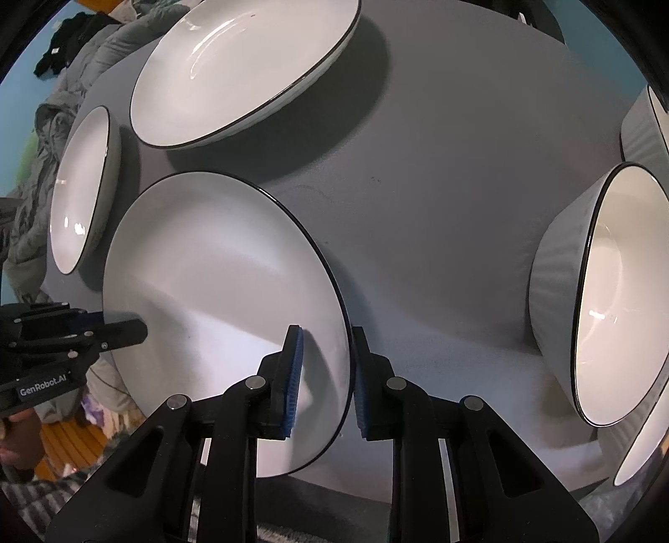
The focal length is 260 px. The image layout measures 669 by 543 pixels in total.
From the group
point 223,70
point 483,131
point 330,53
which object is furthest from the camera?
point 223,70

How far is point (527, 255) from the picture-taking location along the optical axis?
10.7 centimetres

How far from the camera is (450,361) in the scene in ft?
0.390

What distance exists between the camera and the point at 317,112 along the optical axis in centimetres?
12.9

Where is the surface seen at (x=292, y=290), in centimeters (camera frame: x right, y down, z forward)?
(-1.4, 0.9, 12.0)

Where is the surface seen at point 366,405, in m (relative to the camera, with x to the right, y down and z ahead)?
(0.013, 0.041, 0.070)

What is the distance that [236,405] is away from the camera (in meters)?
0.062

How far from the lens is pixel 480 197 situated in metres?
0.112

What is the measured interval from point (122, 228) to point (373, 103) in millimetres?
166

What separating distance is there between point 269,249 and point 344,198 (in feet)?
0.152

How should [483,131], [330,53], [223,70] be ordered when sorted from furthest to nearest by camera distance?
[223,70]
[483,131]
[330,53]

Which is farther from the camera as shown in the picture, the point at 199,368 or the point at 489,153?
the point at 199,368

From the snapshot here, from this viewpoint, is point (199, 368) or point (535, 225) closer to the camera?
point (535, 225)

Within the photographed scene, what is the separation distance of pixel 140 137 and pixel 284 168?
104mm

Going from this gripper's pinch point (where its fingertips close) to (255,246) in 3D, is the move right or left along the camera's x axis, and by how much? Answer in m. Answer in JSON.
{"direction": "left", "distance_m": 0.035}

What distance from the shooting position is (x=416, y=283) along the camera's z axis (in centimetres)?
12.3

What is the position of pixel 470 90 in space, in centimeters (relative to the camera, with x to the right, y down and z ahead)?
(8.8, -10.9, 10.7)

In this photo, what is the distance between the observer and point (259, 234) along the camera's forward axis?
119mm

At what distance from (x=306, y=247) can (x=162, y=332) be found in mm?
127

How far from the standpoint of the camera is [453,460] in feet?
0.165

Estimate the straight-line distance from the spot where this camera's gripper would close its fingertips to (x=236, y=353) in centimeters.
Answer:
5.5

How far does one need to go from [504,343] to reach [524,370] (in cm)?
2.6

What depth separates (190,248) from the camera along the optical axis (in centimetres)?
13.7

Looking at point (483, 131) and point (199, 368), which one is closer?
point (483, 131)

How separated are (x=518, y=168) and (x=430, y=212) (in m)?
0.064

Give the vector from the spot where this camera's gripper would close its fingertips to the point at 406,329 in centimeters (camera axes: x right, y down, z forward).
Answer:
(4.1, -0.7, -0.5)

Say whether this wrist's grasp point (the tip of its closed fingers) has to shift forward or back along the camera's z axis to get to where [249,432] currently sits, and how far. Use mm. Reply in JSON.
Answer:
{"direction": "back", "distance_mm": 73}
